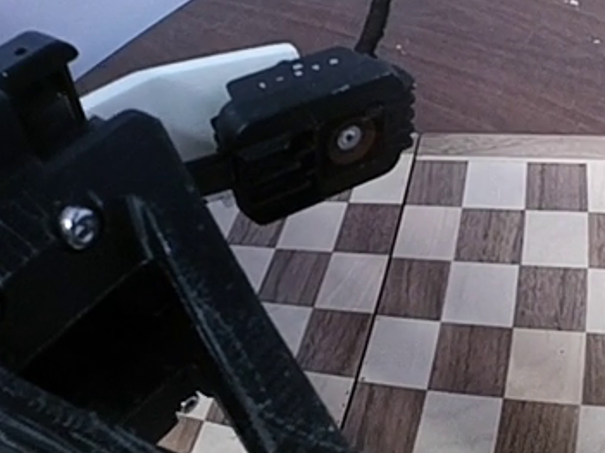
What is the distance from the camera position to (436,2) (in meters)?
0.437

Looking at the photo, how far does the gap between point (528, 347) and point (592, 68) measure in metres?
0.216

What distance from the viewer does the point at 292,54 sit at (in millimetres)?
152

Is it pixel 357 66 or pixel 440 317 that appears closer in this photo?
pixel 357 66

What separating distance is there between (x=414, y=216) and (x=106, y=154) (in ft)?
0.647

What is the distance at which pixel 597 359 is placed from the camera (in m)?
0.201

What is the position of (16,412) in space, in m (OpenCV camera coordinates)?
(-0.039, 0.026, 0.071)

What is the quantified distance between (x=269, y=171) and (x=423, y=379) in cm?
11.7

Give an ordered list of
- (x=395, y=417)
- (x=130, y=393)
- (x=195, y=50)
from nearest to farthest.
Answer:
(x=130, y=393), (x=395, y=417), (x=195, y=50)

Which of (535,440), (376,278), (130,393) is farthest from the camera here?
(376,278)

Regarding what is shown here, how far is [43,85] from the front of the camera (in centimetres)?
10.1

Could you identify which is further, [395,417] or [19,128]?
[395,417]

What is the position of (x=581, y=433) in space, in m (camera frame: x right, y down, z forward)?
(0.101, 0.074, 0.186)

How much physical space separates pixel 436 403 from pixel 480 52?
26.0cm

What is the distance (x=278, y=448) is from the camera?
0.245 ft

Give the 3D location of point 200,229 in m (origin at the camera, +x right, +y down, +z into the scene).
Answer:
(-0.016, 0.001, 0.092)

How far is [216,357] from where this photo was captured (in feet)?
0.268

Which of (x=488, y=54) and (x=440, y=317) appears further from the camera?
(x=488, y=54)

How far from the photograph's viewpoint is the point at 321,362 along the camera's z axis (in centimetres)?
23.8

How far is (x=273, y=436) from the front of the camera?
7.6 cm

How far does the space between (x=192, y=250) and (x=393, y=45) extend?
36.0 cm

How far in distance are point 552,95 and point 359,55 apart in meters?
0.230

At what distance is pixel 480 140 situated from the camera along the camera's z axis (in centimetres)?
29.1
